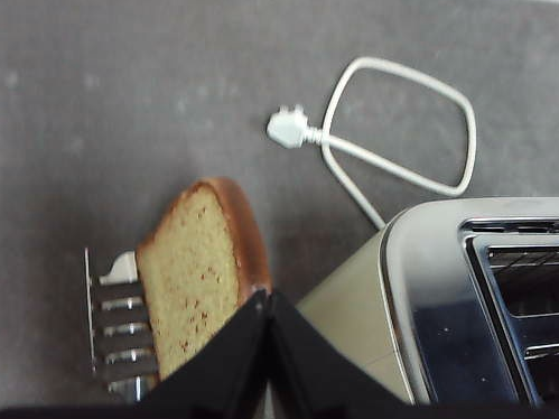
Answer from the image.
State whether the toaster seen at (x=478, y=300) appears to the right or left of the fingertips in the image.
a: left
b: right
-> b
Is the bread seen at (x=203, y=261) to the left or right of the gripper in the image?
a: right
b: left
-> b
